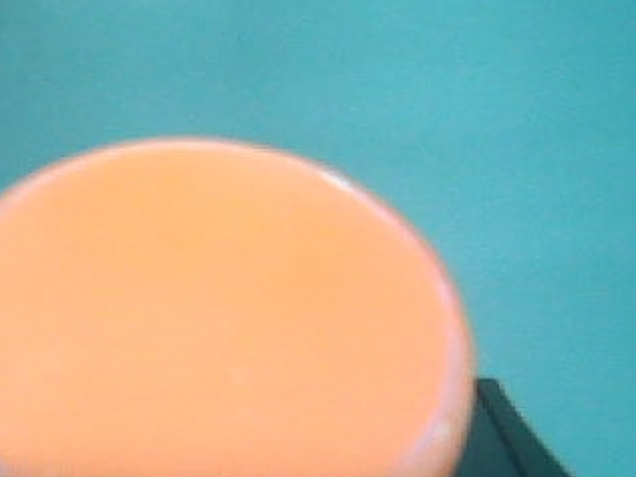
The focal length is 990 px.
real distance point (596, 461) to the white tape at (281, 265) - Not in view
lens-to-point (459, 127) distance - 6 ft
closer to camera (the smooth orange cylinder at (194, 331) vs point (343, 27)) - The smooth orange cylinder at (194, 331)
